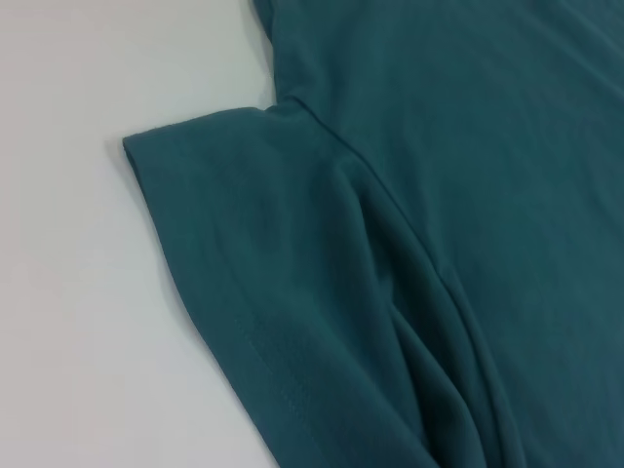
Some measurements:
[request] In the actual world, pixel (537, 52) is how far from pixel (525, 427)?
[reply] 252 millimetres.
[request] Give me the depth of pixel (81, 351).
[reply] 188 millimetres.
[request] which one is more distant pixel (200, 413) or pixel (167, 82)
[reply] Pixel (167, 82).
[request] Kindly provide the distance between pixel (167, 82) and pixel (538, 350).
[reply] 192 millimetres.
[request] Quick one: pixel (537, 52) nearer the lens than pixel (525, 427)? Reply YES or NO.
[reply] NO.
